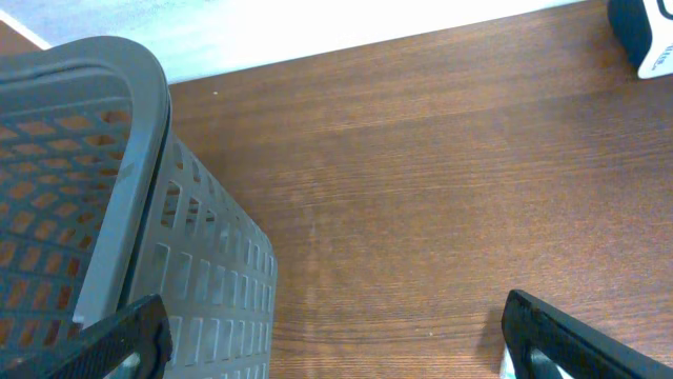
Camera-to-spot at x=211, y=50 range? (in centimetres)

54.7 cm

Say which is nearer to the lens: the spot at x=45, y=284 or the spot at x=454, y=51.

the spot at x=45, y=284

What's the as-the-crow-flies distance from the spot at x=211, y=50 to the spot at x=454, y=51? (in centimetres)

37.6 cm

